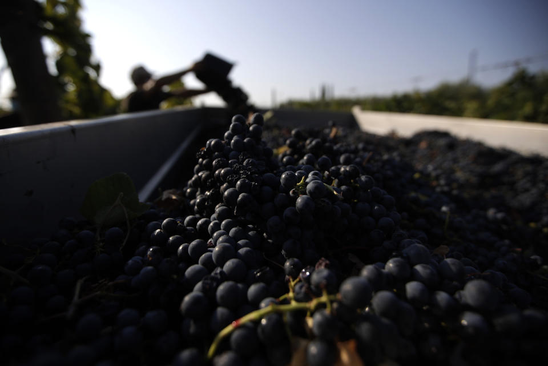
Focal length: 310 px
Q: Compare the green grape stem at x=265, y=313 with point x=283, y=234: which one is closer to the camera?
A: the green grape stem at x=265, y=313
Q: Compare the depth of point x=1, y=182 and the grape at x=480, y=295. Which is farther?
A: point x=1, y=182
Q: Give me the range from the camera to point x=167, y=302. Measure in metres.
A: 0.146 meters
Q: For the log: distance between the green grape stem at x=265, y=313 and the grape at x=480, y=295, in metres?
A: 0.088 meters
